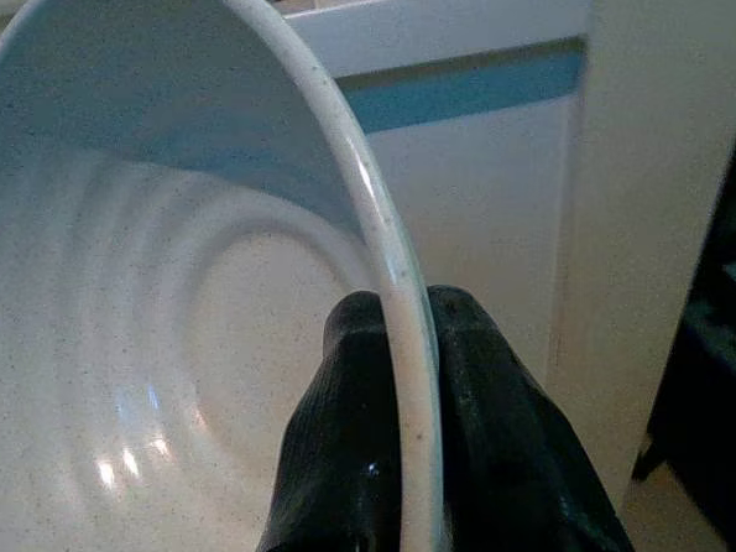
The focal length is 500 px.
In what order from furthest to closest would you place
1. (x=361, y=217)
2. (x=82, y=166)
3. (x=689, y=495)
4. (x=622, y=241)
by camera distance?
1. (x=689, y=495)
2. (x=622, y=241)
3. (x=82, y=166)
4. (x=361, y=217)

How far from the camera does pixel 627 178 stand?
33.4 cm

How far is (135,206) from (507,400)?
0.395 ft

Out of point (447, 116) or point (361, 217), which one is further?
point (447, 116)

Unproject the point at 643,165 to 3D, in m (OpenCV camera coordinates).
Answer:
(0.181, -0.073, 0.327)

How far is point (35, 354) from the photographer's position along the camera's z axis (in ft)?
0.502

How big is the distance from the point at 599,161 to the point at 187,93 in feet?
0.959

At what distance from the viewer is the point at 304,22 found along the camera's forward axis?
271mm

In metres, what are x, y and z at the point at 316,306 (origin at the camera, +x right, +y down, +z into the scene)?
(-0.013, 0.007, 0.122)

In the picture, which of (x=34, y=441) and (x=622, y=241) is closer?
(x=34, y=441)

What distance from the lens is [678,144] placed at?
315mm

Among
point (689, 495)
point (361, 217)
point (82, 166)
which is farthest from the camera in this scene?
point (689, 495)

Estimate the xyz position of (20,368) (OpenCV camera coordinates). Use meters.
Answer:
(-0.106, 0.028, 0.152)

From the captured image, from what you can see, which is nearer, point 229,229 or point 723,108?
point 229,229

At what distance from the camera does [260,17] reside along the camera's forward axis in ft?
0.221

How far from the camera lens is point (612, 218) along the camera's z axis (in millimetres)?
355

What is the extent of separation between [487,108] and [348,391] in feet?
0.935

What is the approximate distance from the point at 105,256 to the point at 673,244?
368mm

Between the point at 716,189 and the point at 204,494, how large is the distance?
359mm

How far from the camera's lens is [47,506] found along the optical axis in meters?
0.147

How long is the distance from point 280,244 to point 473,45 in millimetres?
208

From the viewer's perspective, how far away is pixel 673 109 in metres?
0.302

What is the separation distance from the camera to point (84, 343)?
15.5 centimetres
